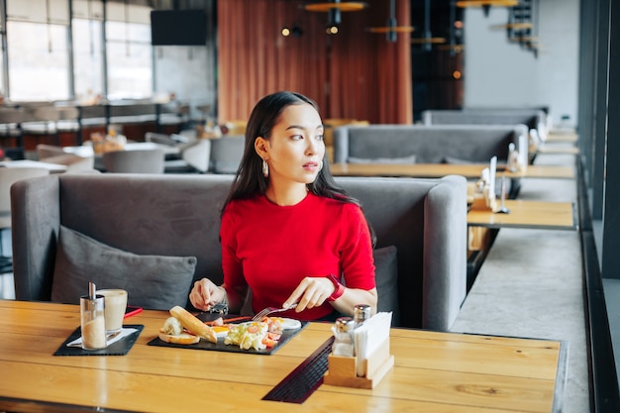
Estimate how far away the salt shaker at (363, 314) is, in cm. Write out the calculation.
Endpoints: (359, 304), (359, 326)
Actual span ≈ 4.3 cm
Apparent span = 326 − 304 = 22 px
Focal length ≈ 850 px
Depth = focal length × actual span / apparent span = 850 × 4.3 / 22 = 166.1 cm
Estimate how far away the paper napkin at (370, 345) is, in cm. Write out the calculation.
Endpoints: (376, 313), (369, 376)
Actual span ≈ 12.2 cm
Apparent span = √((376 − 369)² + (376 − 313)²) = 63 px
Depth = focal length × actual span / apparent span = 850 × 12.2 / 63 = 164.6 cm
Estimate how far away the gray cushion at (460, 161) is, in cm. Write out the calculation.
Endpoints: (443, 159), (474, 163)
Actual span ≈ 29.7 cm
Apparent span = √((474 − 443)² + (163 − 159)²) = 31 px
Depth = focal length × actual span / apparent span = 850 × 29.7 / 31 = 814.4 cm
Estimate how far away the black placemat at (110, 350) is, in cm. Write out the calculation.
Endpoints: (53, 354), (144, 326)
Actual span ≈ 21.6 cm
Apparent span = √((144 − 53)² + (354 − 326)²) = 95 px
Depth = focal length × actual span / apparent span = 850 × 21.6 / 95 = 193.3 cm
